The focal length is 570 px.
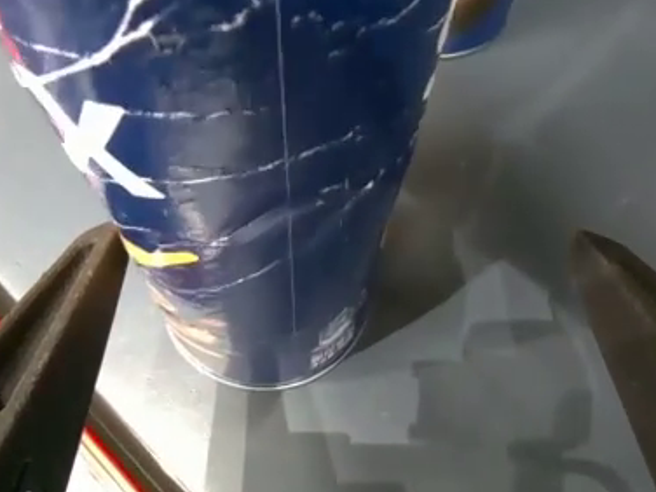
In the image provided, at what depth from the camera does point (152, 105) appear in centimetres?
6.9

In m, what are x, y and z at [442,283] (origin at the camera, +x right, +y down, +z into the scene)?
(0.041, 0.013, 0.207)

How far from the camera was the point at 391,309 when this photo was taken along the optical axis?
202 millimetres

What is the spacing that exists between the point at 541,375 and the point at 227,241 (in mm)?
138

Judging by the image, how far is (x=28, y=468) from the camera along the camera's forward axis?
0.251 ft

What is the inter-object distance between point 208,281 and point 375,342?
0.100 meters

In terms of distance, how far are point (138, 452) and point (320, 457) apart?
0.058m

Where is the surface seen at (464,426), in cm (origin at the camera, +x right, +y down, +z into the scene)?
(4.4, 5.8, 18.5)

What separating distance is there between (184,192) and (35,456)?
42 millimetres

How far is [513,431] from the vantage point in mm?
184

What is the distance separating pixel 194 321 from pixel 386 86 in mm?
78

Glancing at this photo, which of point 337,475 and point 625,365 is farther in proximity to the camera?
point 337,475

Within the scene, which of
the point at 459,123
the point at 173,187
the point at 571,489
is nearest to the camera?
the point at 173,187

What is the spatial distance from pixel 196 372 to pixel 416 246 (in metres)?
0.090

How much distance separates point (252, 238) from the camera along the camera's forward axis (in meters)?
0.095

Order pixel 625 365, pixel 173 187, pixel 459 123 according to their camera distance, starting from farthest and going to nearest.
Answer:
pixel 459 123 → pixel 625 365 → pixel 173 187

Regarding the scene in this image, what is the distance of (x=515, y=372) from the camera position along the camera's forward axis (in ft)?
0.633

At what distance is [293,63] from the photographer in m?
0.067

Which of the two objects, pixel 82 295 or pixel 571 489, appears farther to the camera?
pixel 571 489

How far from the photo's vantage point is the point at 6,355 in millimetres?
86

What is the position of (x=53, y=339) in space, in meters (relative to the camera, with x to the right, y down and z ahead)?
(-0.043, 0.015, 0.089)

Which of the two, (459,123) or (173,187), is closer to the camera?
(173,187)

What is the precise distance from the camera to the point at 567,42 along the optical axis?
0.258 m
